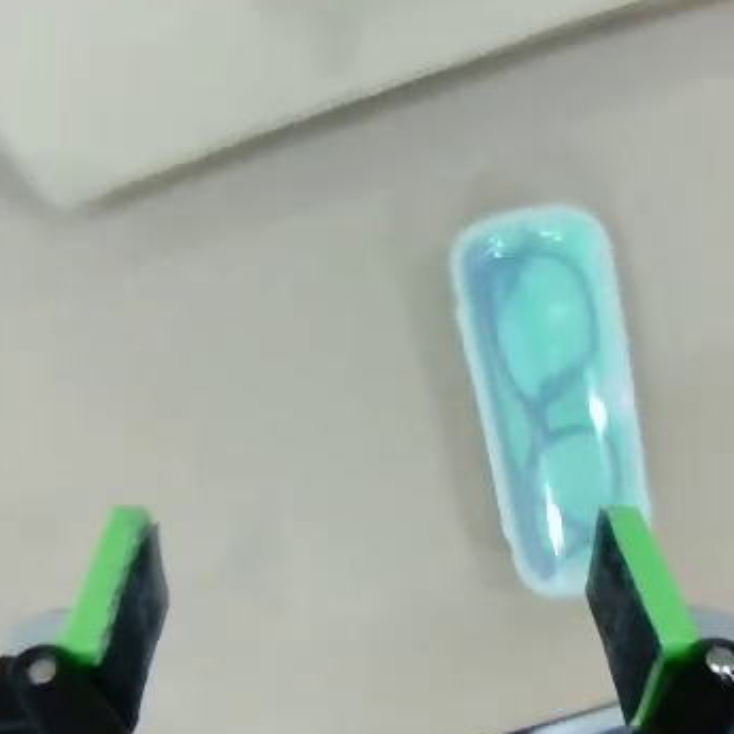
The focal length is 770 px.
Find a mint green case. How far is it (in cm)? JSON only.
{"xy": [537, 284], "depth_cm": 29.4}
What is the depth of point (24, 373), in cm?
30.6
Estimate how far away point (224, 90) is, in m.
0.246
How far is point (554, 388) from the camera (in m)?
0.301
